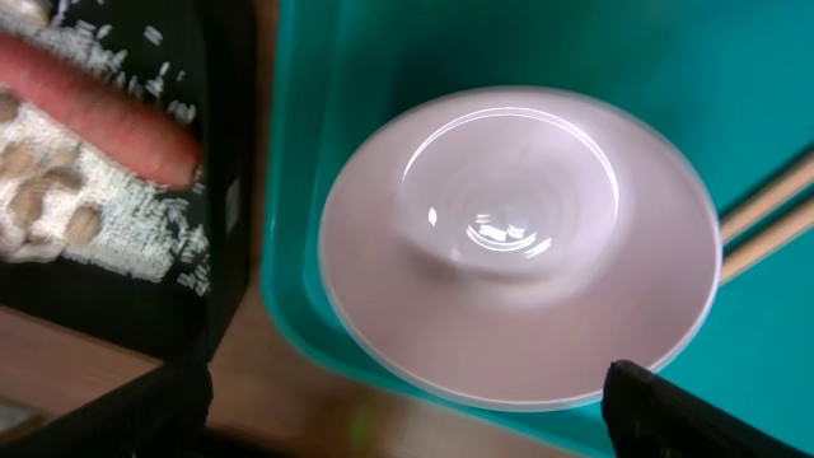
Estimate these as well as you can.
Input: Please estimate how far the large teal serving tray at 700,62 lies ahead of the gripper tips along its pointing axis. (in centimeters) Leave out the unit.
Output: 6.8
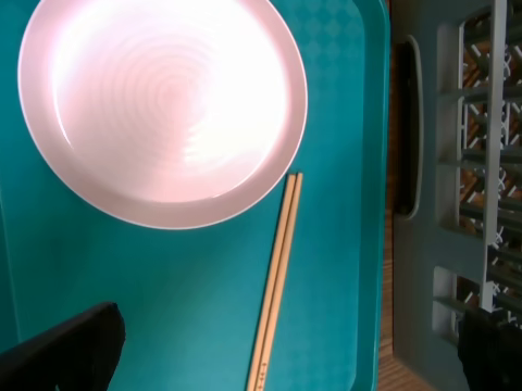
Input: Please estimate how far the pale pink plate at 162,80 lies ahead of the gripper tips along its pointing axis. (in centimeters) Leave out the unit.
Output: 19.0
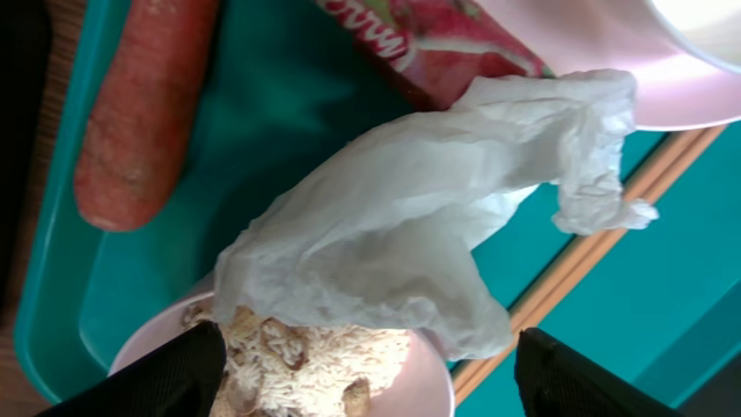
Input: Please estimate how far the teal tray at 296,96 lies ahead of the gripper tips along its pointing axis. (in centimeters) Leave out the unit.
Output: 6.6
